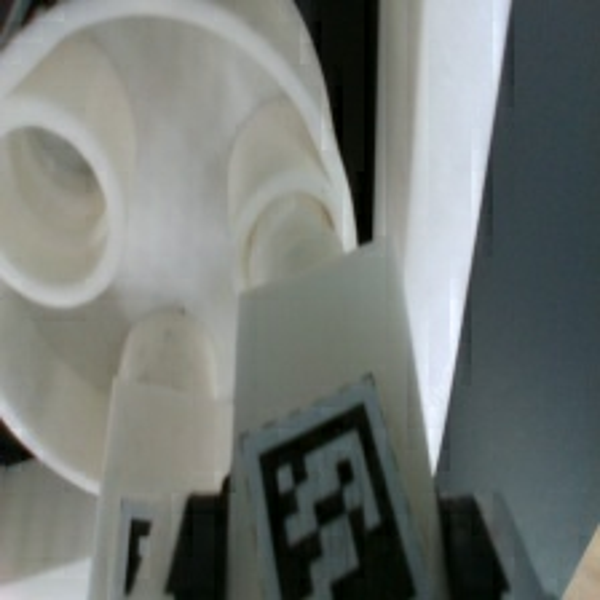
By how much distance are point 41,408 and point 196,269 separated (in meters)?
0.050

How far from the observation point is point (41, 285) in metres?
0.102

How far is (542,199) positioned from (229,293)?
4.70 inches

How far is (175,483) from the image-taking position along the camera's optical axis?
11.5 centimetres

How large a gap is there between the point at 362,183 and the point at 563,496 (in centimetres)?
21.4

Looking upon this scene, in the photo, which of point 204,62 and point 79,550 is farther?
point 79,550

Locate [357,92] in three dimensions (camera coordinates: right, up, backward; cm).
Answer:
(1.6, 3.5, -12.9)

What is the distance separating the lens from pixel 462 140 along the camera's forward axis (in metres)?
0.105

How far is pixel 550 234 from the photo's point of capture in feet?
0.558

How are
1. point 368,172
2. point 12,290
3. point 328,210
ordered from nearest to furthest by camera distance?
point 328,210 < point 12,290 < point 368,172

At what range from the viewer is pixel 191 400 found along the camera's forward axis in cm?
12.4

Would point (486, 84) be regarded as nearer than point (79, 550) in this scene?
Yes

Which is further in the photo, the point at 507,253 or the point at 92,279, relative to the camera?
the point at 507,253

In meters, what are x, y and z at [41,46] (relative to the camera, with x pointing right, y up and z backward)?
(-0.050, 0.027, -0.081)

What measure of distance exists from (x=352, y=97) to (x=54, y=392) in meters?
0.103

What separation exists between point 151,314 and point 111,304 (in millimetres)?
12

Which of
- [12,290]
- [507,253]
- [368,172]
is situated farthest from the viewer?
[507,253]

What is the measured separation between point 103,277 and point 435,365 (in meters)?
0.101

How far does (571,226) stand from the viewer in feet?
0.559

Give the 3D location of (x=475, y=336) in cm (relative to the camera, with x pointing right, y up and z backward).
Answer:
(7.6, -1.0, -18.8)

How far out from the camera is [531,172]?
0.155 meters

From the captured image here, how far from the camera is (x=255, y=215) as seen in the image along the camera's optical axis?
0.094 meters

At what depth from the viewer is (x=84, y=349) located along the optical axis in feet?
0.439
